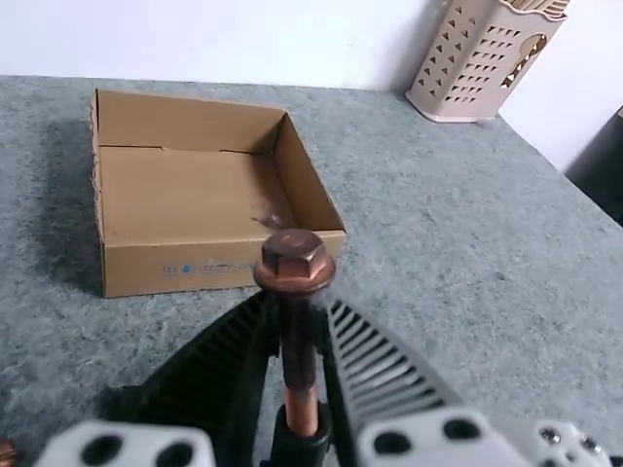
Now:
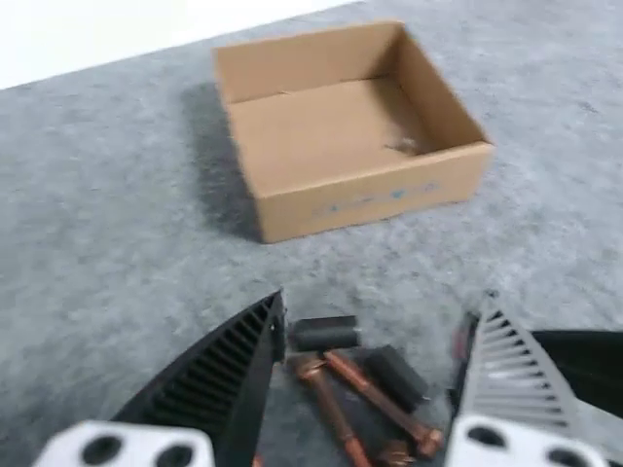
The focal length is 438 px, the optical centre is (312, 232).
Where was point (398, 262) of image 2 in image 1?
hidden
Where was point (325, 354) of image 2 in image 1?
hidden
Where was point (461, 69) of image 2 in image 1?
[332, 164]
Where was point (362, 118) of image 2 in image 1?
[235, 188]
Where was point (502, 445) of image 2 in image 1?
on the gripper
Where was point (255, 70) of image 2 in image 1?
[133, 119]
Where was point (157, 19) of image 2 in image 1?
[36, 47]
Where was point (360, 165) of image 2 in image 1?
[225, 232]
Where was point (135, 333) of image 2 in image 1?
out of view
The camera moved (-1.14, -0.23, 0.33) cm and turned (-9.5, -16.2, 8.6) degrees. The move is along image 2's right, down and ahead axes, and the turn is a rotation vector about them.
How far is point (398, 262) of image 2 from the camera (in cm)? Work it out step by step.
In image 1: hidden, so can't triangulate
Depth by eye ≈ 28.6 cm
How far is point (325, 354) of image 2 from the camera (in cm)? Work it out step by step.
In image 1: hidden, so can't triangulate
Depth by eye ≈ 24.7 cm
